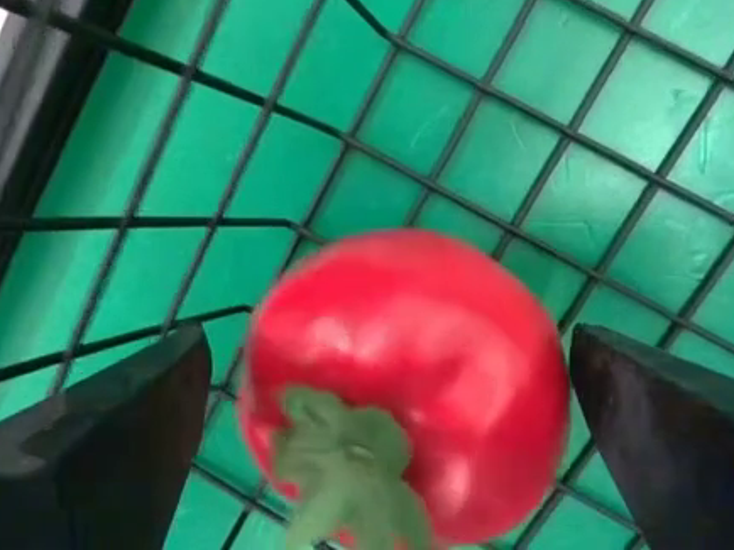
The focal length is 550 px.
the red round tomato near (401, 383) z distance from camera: 0.082 m
